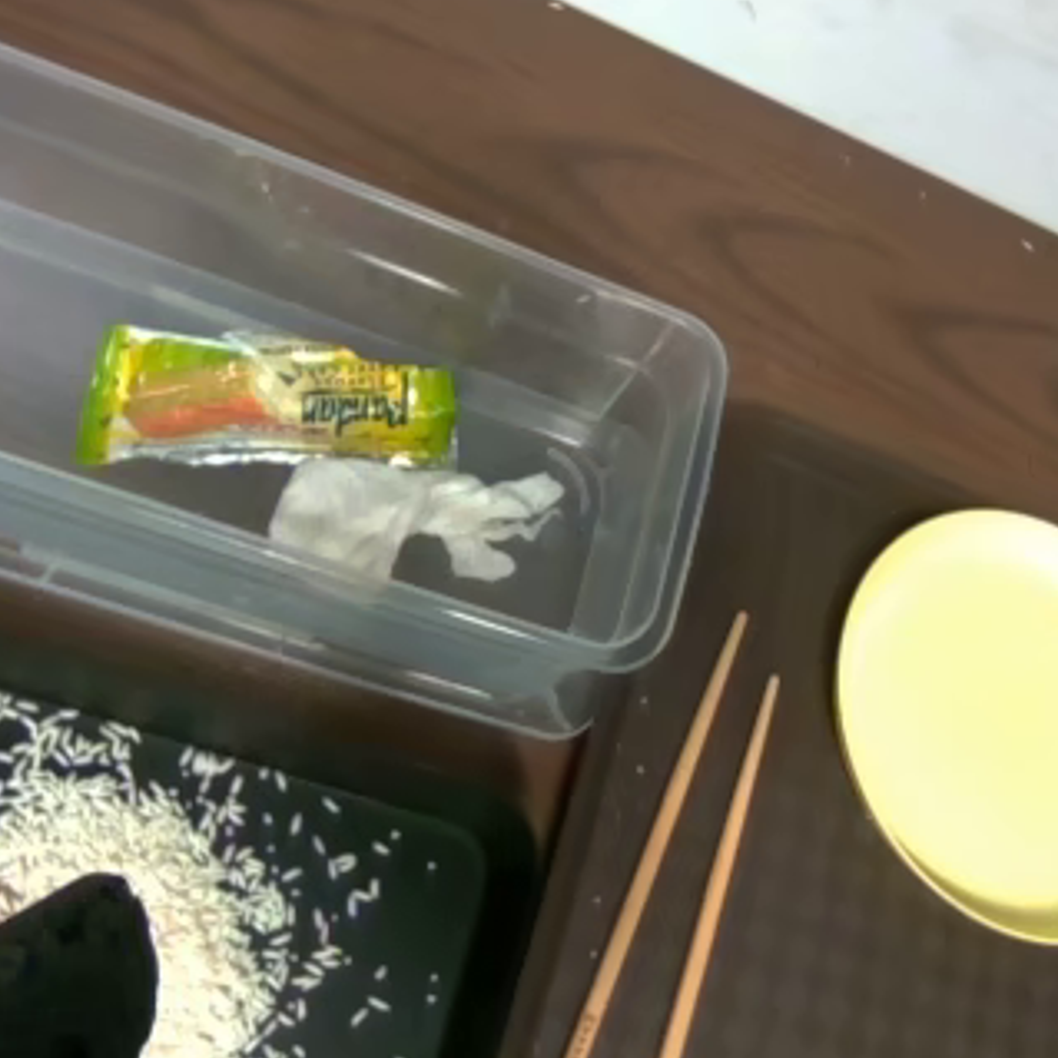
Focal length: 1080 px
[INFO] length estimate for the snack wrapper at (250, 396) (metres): 0.131
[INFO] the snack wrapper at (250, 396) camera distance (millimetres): 409
